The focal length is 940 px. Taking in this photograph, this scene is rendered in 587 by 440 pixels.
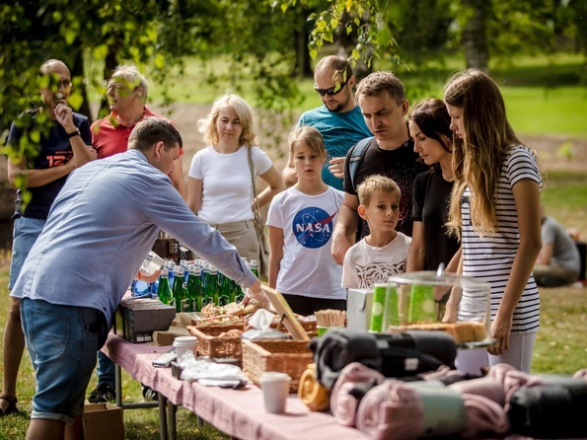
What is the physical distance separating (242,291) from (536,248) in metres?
1.86

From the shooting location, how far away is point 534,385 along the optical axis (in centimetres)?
266

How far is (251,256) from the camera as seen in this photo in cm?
645

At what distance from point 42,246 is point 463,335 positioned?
1.82 metres

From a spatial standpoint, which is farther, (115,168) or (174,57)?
(174,57)

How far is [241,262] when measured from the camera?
155 inches

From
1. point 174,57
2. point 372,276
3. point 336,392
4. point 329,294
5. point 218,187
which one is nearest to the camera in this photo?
point 336,392

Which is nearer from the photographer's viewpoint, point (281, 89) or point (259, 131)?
point (281, 89)

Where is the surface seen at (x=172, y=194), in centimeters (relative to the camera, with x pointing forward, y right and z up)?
(395, -51, 11)

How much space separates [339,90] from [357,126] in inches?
11.1

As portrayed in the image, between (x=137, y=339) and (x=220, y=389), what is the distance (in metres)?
1.05

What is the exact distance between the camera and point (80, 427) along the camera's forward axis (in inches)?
174

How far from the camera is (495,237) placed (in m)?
3.60

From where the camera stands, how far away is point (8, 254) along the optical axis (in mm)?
12402

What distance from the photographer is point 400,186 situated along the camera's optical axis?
4572mm

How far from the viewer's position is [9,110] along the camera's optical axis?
132 inches

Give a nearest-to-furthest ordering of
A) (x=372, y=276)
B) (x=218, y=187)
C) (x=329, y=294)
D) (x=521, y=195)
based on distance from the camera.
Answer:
(x=521, y=195)
(x=372, y=276)
(x=329, y=294)
(x=218, y=187)

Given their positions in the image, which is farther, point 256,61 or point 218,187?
point 256,61

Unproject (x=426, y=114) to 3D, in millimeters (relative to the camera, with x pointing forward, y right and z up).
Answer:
(4016, 569, 449)

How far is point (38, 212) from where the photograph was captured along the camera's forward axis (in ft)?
18.4

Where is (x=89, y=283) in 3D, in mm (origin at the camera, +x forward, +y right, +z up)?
(3841, -831, -259)

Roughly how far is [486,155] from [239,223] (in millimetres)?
3024

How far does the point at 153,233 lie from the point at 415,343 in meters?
1.58
